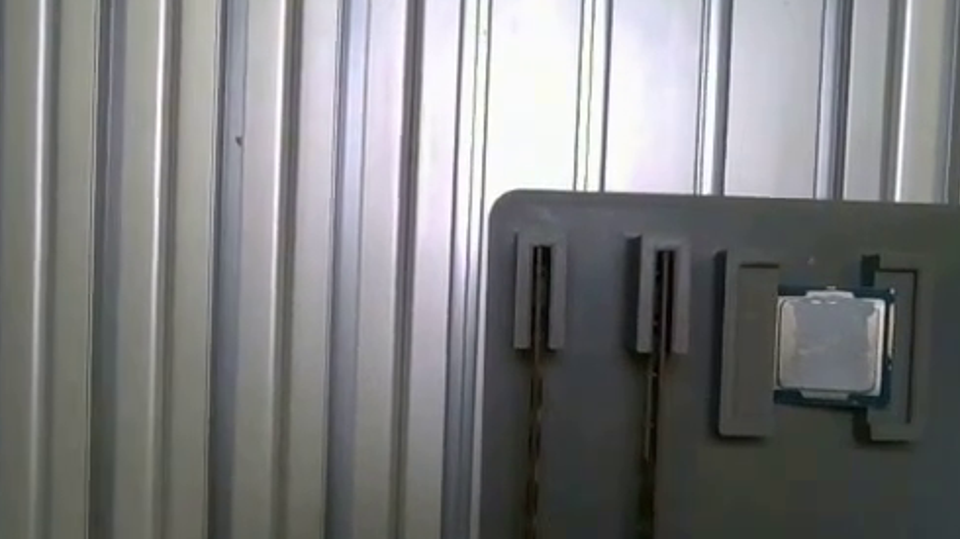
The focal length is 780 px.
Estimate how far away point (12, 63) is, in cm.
25.0
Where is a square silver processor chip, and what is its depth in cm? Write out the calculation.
Location: (831, 332)
Endpoints: (776, 346), (888, 346)
Apparent size = 888 - 776 = 112 px
Real size ≈ 3.3 cm
Distance = focal length · real size / apparent size = 780 · 3.3 / 112 = 23.0 cm
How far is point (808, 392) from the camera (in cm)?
24.0
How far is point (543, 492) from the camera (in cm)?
24.9
